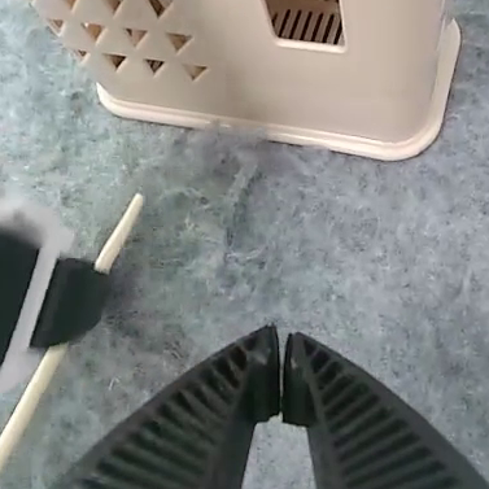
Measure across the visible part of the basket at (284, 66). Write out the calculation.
Real span ≈ 14.0 cm
Opposite edges: (69, 48), (459, 48)
Span in the image = 459 − 69 = 390 px
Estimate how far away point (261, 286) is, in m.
0.200
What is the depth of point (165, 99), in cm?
21.9
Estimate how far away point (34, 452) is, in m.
0.190
